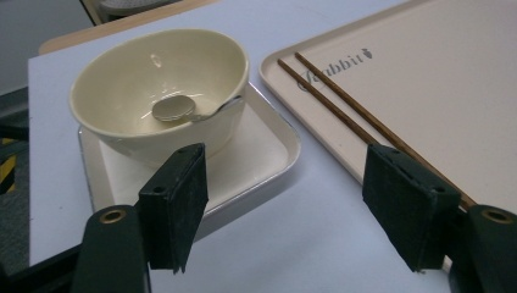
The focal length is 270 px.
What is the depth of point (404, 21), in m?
0.331
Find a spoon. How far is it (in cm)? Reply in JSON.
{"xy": [174, 106], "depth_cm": 22.3}
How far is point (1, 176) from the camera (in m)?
1.002
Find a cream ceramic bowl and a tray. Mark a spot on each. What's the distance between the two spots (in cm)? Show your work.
Cream ceramic bowl: pixel (189, 62), depth: about 23.1 cm
Tray: pixel (421, 60), depth: about 27.8 cm
Offset across the image: about 23.3 cm
Depth offset = 27.8 - 23.1 = 4.7 cm
Total distance = sqrt(offset across the image^2 + depth offset^2) = sqrt(23.3^2 + 4.7^2) = 23.8 cm
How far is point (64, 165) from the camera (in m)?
0.223
